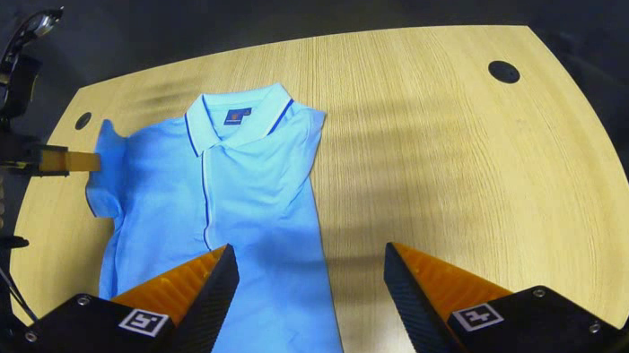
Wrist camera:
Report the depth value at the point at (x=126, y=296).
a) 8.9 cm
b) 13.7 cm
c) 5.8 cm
a
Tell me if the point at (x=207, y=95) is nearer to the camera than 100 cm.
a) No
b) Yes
b
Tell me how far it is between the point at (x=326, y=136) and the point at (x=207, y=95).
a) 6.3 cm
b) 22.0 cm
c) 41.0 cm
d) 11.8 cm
b
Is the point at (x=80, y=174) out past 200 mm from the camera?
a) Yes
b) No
a
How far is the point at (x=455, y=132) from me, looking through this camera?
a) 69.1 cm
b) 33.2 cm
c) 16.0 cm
b
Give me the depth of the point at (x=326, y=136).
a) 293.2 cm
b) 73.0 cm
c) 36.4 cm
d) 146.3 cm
c
